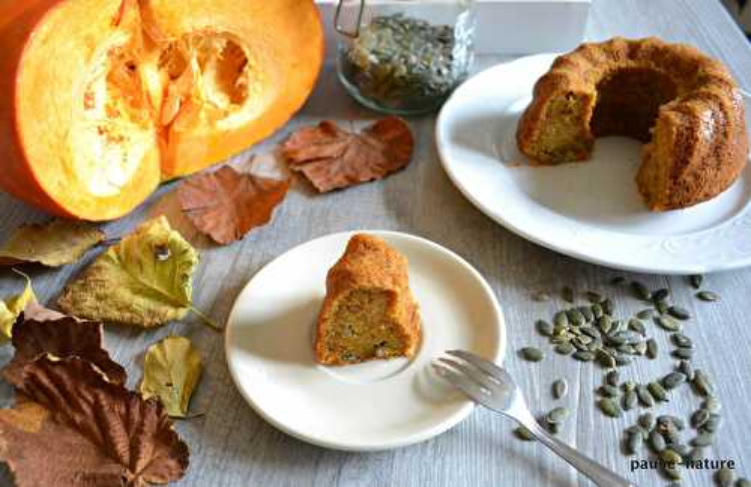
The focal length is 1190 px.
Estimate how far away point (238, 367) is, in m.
0.676
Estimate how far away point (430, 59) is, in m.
0.882
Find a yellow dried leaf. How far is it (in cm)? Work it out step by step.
Position in the image: (171, 373)
Opposite edges: (170, 415), (173, 337)
Apparent size = √((173 - 170)² + (415 - 337)²) = 78 px
True size ≈ 4.5 cm
Distance = focal length × true size / apparent size = 1190 × 4.5 / 78 = 68.7 cm
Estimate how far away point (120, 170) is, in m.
0.783
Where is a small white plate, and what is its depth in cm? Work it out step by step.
Position in the image: (361, 385)
Opposite edges: (229, 361), (502, 334)
Apparent size = √((502 - 229)² + (361 - 334)²) = 274 px
True size ≈ 15.8 cm
Distance = focal length × true size / apparent size = 1190 × 15.8 / 274 = 68.6 cm
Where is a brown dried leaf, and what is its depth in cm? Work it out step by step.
Position in the image: (349, 152)
Opposite edges: (286, 158), (413, 145)
Apparent size = √((413 - 286)² + (158 - 145)²) = 128 px
True size ≈ 9.2 cm
Distance = focal length × true size / apparent size = 1190 × 9.2 / 128 = 85.5 cm
